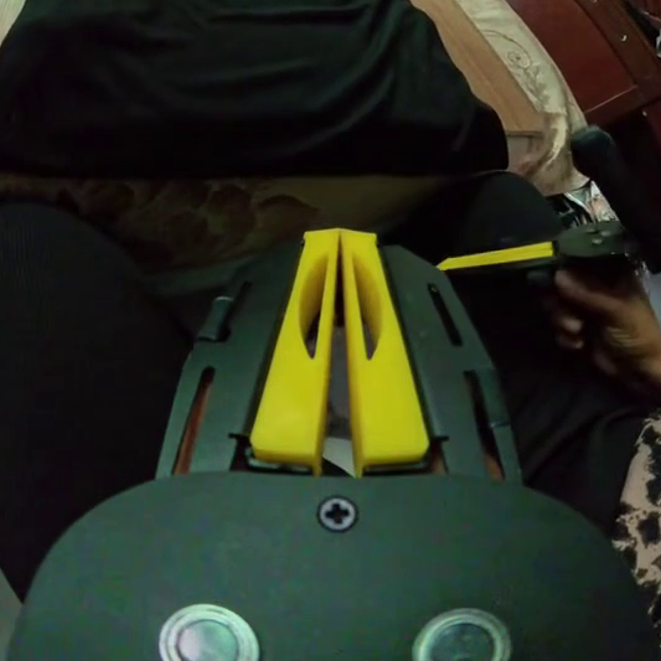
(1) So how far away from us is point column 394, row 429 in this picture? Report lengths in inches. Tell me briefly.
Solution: 2.8 in or so.
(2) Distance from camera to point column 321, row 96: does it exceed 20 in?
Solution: No
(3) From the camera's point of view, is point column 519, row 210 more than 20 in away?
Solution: No
